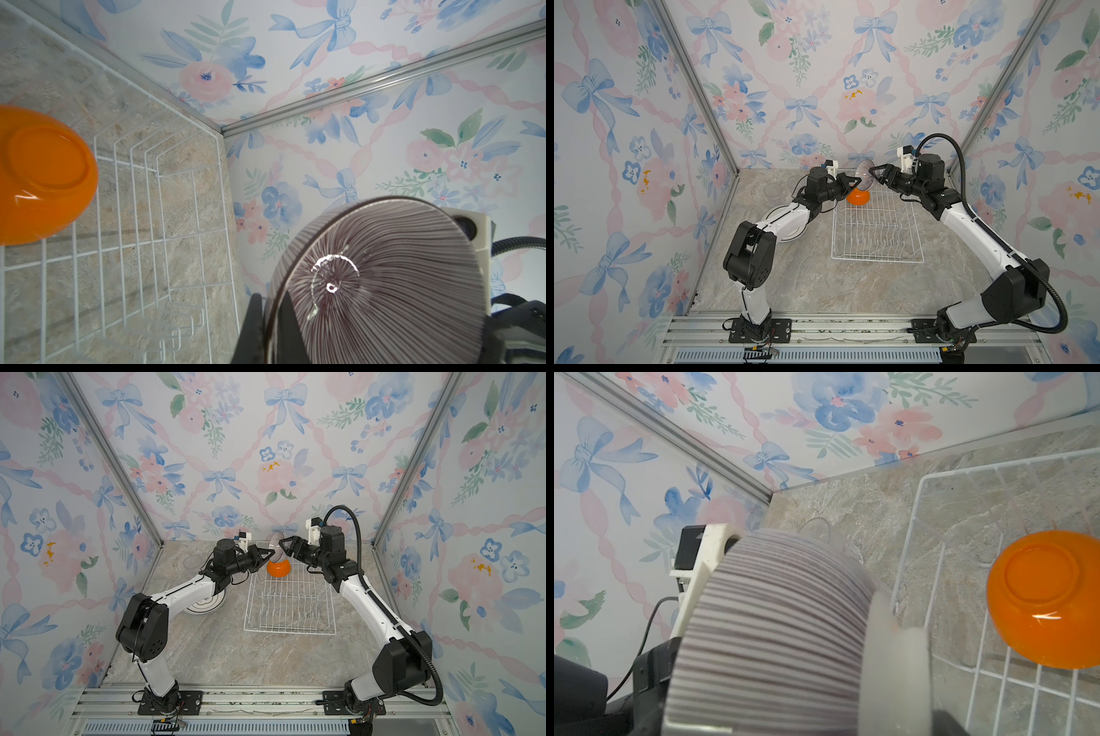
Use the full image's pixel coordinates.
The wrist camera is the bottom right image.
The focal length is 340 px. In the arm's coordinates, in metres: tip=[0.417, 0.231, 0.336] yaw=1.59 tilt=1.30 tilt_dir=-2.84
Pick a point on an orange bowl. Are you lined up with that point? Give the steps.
Orange bowl: at (1066, 599)
Where the gripper would land if lowered vertically: (794, 729)
Offset right in the image ≈ 0.059 m
Offset up in the image ≈ 0.111 m
Image right, in the arm's axes = (cos(yaw), sin(yaw)) = (cos(1.59), sin(1.59)) = (-0.019, 1.000)
Image up, in the arm's axes = (-sin(yaw), cos(yaw)) = (-1.000, -0.019)
Move = offset right × image right + offset up × image up = 0.059 × (-0.019, 1.000) + 0.111 × (-1.000, -0.019) = (-0.112, 0.057) m
Target = tip + move = (0.417, 0.231) + (-0.112, 0.057) = (0.305, 0.288) m
Distance to move = √((-0.112)² + 0.057²) = 0.126 m
Lined up (within 0.02 m)? 0.126 ≥ 0.02, so no
